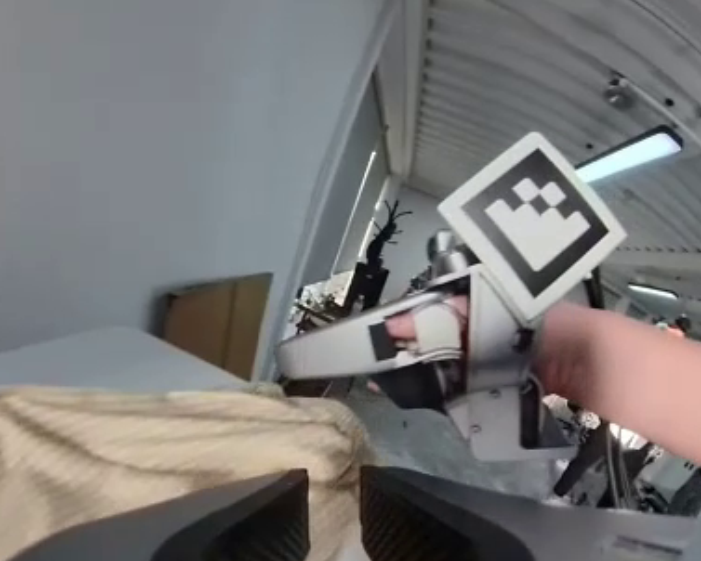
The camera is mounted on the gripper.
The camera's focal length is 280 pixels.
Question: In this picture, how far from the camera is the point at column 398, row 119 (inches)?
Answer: 116.9

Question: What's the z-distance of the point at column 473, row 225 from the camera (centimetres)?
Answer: 12.3

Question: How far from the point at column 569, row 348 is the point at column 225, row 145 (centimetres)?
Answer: 76.5

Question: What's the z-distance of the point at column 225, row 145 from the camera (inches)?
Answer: 25.5

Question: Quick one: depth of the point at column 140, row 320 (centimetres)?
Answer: 52.9

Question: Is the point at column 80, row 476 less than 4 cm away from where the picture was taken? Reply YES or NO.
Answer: NO

